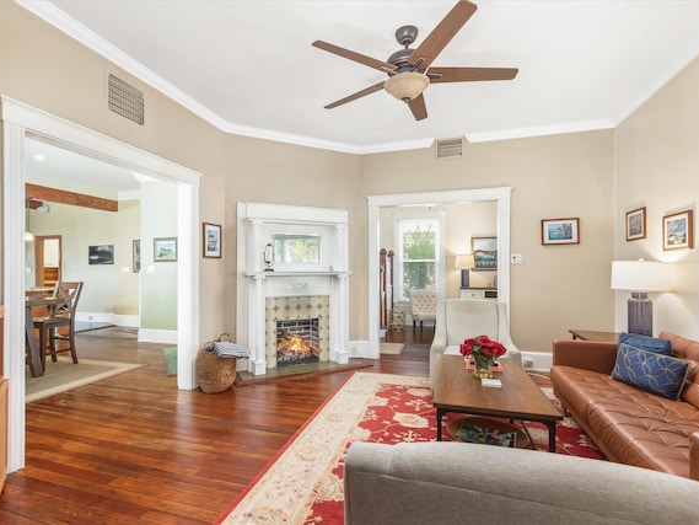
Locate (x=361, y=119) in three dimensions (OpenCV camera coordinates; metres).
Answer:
(0.14, -1.64, 4.06)

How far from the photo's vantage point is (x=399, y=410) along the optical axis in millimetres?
3083

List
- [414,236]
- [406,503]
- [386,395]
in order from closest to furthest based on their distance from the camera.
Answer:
[406,503] → [386,395] → [414,236]

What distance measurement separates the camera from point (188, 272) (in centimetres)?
362

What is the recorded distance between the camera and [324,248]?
4782mm

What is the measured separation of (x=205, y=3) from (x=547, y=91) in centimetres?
312

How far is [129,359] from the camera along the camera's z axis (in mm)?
4750

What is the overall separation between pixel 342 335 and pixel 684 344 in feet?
10.6

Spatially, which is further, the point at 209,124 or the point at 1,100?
the point at 209,124

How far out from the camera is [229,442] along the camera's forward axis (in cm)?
253

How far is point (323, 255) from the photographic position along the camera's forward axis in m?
4.77

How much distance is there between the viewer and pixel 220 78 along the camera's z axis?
10.3 ft

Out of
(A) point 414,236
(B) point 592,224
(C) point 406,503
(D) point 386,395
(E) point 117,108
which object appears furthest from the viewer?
(A) point 414,236

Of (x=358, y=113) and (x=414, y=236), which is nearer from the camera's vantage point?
(x=358, y=113)

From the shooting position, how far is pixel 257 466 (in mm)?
2220

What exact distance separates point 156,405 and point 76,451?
0.85 m

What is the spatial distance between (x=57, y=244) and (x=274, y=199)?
6.95 m

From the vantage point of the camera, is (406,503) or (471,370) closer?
(406,503)

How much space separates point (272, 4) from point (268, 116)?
1739 mm

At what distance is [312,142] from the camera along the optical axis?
4.67 metres

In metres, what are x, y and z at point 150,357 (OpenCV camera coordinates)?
(-2.85, 1.35, 4.90)

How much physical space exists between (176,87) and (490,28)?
2.75 meters

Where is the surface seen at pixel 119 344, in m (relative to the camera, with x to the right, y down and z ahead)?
(-3.79, 1.35, 5.62)
